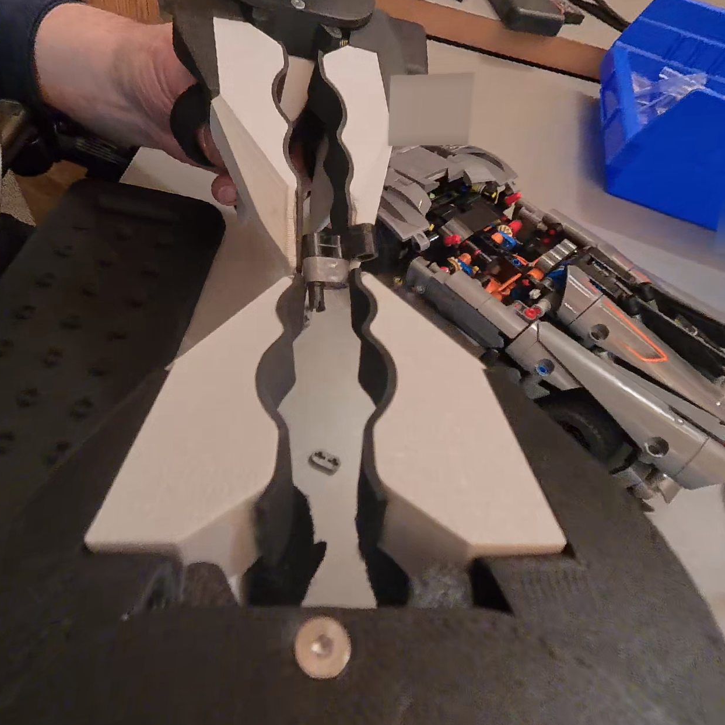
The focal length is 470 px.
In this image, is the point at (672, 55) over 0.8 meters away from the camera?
no
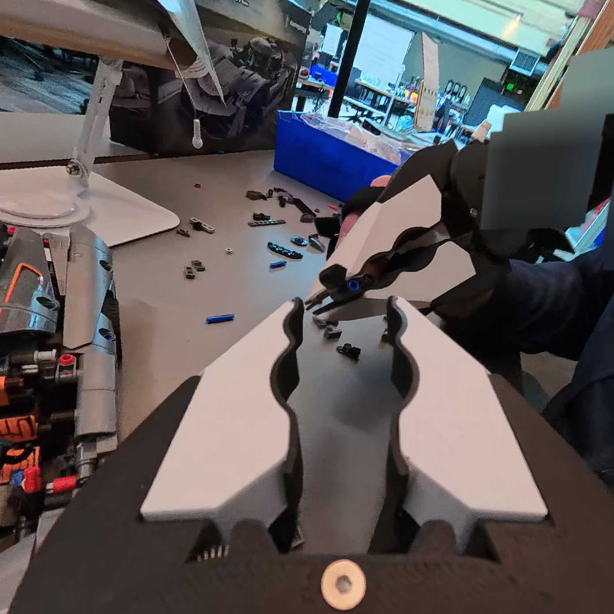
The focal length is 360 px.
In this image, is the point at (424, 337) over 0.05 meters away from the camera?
yes
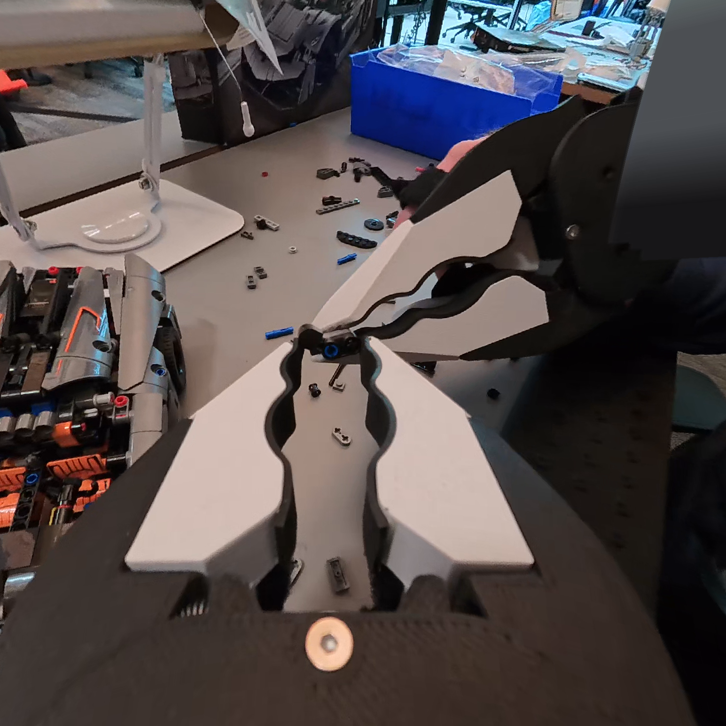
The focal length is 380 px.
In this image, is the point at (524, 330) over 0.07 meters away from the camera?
yes
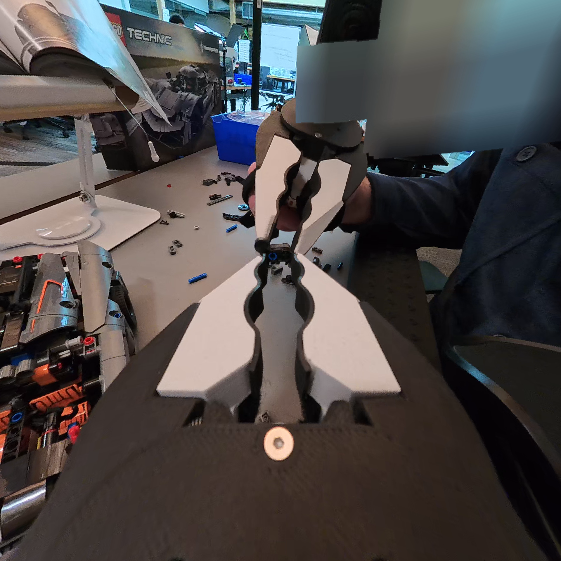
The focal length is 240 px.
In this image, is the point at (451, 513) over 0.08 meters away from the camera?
no
